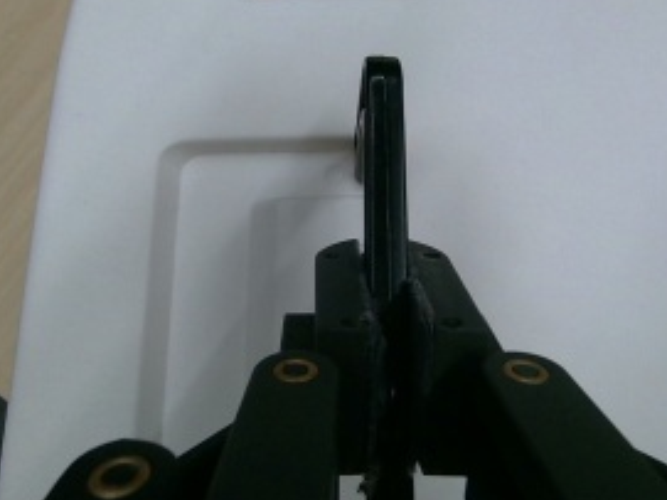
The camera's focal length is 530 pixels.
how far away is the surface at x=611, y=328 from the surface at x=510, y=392 approximately 5.5cm
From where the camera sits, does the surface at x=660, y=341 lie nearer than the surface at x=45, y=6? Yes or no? yes
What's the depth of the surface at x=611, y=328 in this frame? approximately 11.0cm
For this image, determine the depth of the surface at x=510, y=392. approximately 6.7cm
